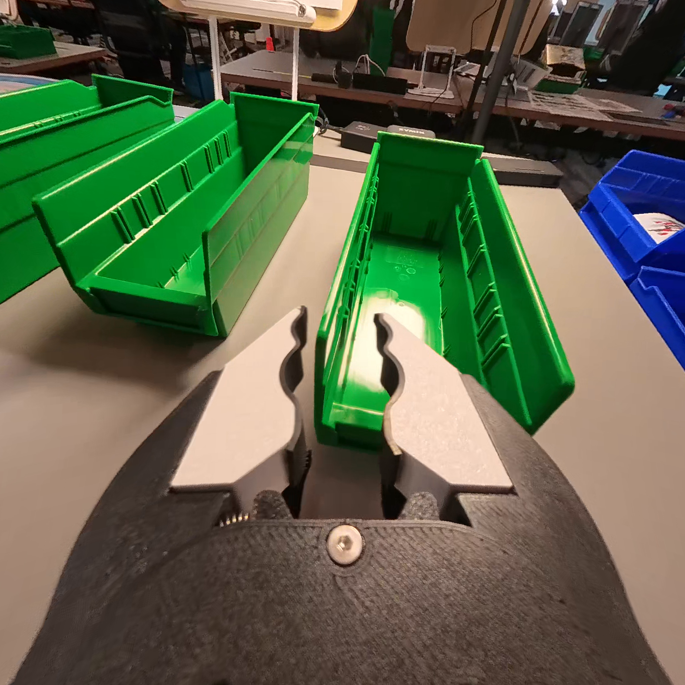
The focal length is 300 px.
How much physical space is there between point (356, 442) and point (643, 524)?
7.24 inches

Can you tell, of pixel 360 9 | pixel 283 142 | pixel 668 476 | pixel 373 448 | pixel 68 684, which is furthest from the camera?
pixel 360 9

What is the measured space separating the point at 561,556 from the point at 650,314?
15.93 inches

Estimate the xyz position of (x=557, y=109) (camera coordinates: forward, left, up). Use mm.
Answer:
(1365, -1000, 1085)

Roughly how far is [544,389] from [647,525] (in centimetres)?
14.1

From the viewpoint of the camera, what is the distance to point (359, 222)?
19.5cm

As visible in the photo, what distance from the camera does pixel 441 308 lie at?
0.28 m

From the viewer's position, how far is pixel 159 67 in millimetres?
3188

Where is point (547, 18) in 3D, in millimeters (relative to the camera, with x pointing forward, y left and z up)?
(1457, -1020, 1612)

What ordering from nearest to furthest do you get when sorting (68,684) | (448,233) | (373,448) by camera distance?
(68,684), (373,448), (448,233)

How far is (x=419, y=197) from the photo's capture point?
0.33 metres

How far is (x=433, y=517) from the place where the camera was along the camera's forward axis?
5.8 centimetres

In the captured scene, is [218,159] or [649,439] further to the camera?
[218,159]

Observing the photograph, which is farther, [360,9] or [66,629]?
[360,9]

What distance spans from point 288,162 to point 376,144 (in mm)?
85

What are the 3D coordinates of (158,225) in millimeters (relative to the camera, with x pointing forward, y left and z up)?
(257, 158, 100)

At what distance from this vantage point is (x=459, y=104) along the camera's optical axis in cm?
136.7

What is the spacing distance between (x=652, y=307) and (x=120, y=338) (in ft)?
1.70

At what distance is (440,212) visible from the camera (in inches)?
13.11

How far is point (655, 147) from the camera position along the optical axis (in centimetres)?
141.9

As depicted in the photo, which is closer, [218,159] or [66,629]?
[66,629]

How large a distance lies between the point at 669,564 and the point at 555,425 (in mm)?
87

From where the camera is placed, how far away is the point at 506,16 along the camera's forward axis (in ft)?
4.23
